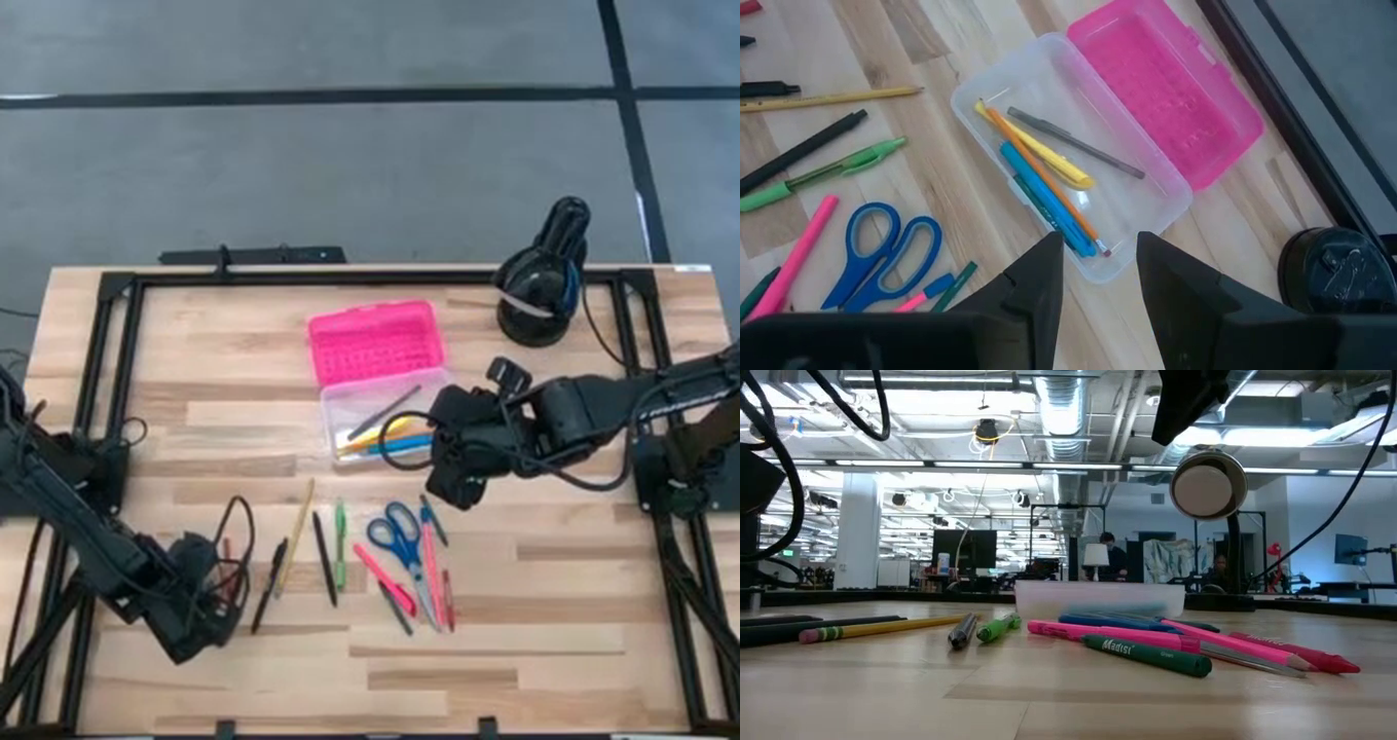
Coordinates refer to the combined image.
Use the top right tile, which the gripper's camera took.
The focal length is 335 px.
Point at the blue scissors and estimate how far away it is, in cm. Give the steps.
Pixel: (884, 252)
Edge pixels: (847, 254), (921, 277)
Span in pixels = √((921 − 847)² + (277 − 254)²) = 77 px
Real span ≈ 6.0 cm
Depth = focal length × real span / span in pixels = 335 × 6.0 / 77 = 26.1 cm
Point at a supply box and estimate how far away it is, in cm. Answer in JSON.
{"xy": [1120, 211], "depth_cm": 33.3}
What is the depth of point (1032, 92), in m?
0.343
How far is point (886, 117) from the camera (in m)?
0.307
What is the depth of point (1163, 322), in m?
0.084
